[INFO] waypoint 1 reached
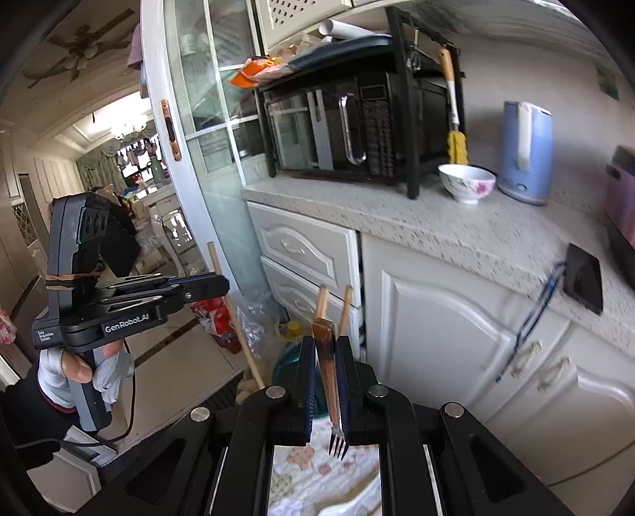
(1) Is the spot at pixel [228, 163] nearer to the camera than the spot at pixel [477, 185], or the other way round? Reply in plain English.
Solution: The spot at pixel [477, 185] is nearer the lens.
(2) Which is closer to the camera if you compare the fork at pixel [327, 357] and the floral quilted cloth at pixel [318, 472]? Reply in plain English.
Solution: The nearer one is the fork.
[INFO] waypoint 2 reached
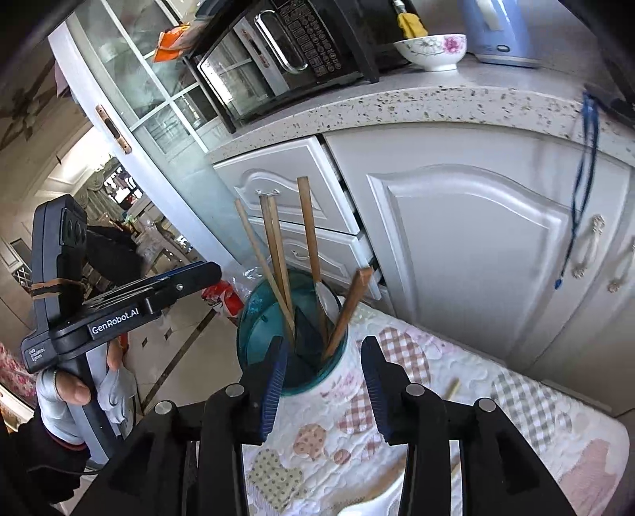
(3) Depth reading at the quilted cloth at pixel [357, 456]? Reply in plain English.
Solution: Somewhere near 22.8 cm.
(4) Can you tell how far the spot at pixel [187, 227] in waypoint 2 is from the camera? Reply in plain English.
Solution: 67.4 cm or so.
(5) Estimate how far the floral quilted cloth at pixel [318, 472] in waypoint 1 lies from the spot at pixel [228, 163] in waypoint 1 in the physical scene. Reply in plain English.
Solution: approx 87.8 cm
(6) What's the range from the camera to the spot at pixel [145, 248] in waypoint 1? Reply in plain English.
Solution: Maybe 149.6 cm.
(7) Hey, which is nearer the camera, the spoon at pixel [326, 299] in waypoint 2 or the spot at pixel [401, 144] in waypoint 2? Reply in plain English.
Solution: The spoon at pixel [326, 299] in waypoint 2.
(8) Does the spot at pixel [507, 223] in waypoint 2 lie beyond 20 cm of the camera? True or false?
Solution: true
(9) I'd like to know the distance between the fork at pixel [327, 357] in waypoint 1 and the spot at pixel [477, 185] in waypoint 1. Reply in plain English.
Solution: Close to 43.0 cm.
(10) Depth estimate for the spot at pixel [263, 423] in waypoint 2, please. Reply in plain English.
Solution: That's 6.6 cm.
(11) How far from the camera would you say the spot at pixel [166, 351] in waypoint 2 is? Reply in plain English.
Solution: Approximately 138.2 cm.
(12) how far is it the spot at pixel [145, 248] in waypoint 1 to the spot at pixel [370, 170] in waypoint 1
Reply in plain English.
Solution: About 175.3 cm.
